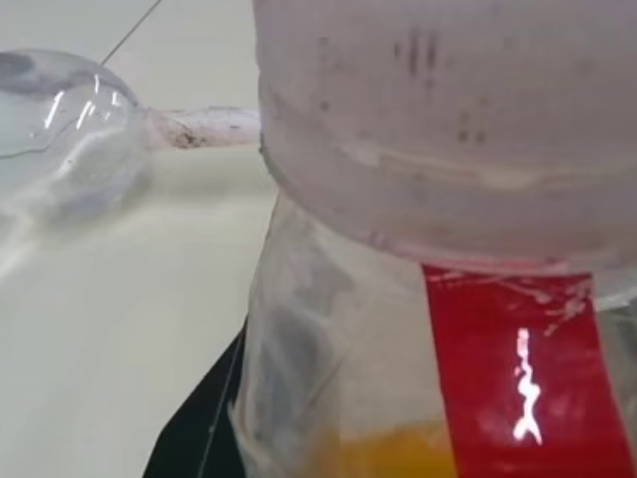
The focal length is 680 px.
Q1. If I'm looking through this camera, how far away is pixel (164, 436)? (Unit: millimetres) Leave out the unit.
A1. 69

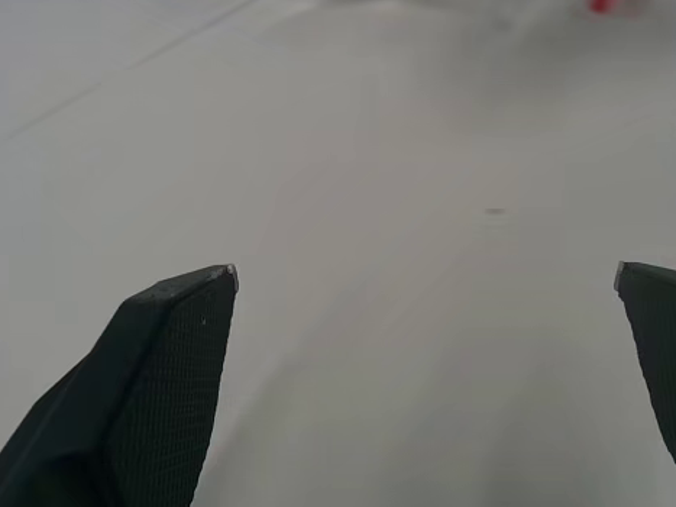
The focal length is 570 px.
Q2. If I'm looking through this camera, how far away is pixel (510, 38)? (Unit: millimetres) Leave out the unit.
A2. 307

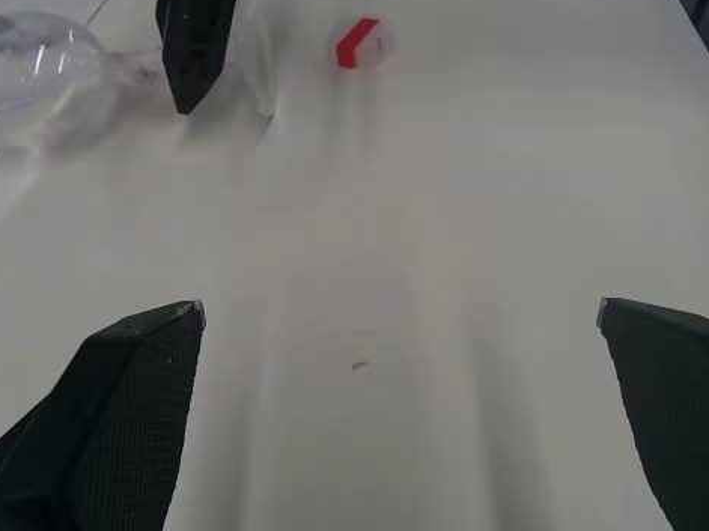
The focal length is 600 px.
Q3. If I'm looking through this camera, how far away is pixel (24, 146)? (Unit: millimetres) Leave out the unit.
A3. 328

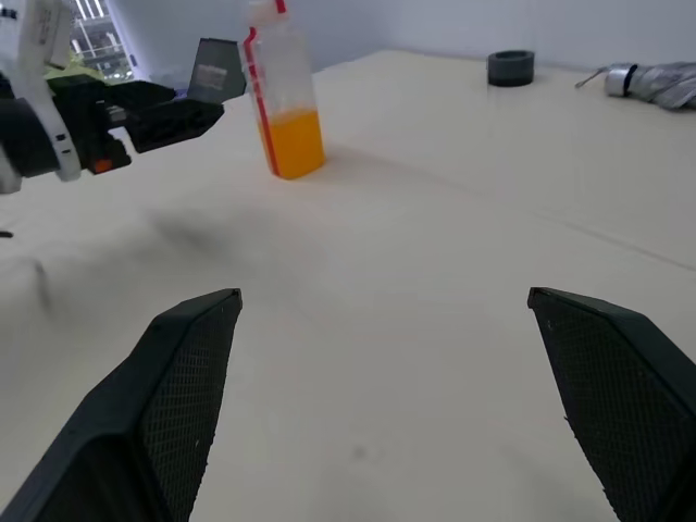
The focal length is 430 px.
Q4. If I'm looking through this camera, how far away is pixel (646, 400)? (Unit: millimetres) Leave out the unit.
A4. 64

